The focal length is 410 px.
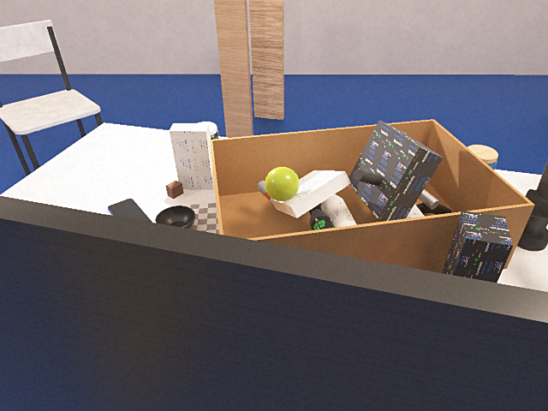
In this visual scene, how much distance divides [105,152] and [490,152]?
113.2 cm

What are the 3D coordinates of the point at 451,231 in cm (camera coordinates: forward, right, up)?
(78.6, 34.1, -5.0)

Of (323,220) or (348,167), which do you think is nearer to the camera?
(323,220)

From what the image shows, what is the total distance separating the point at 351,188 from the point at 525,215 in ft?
1.451

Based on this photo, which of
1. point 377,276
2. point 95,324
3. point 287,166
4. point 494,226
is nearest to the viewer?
point 377,276

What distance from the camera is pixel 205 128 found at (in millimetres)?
1053

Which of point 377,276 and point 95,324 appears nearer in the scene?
point 377,276

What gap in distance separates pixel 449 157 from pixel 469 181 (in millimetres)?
95

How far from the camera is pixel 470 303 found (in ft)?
0.631

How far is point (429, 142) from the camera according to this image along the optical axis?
3.693 feet

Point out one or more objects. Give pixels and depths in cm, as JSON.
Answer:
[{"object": "block", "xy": [174, 189], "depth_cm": 110.2}, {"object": "bowl", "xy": [176, 217], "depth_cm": 103.1}, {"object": "box", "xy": [193, 155], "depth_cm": 108.7}]

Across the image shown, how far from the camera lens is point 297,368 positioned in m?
0.257

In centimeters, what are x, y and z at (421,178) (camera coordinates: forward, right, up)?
(84.6, 30.5, 5.6)

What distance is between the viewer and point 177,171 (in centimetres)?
111.9

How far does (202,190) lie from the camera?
1.147 m

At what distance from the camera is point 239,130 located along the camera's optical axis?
2465mm

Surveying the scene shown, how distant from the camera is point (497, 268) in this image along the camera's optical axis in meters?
0.698

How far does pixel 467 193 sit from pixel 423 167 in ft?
0.727
